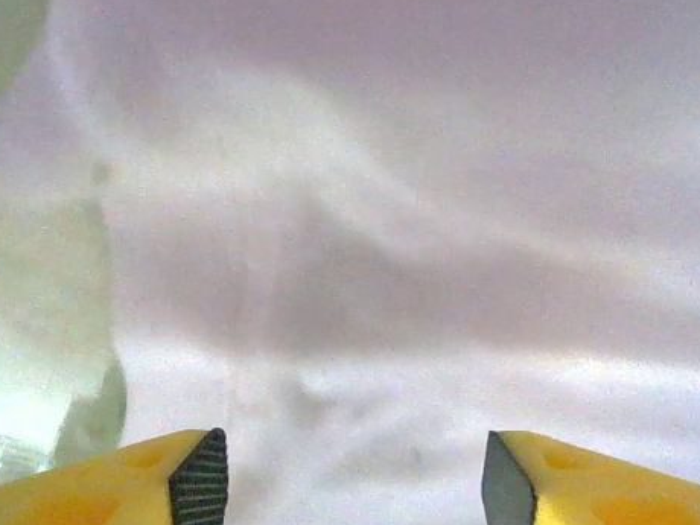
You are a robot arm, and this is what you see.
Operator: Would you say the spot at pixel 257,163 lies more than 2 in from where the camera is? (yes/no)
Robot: Yes
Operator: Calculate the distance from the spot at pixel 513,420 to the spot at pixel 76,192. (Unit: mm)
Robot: 101 mm
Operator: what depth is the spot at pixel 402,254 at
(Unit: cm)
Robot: 10 cm
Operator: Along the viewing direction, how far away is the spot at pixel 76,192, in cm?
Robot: 9 cm
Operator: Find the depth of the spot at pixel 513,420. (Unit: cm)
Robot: 13 cm
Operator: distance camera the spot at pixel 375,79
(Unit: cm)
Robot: 8 cm
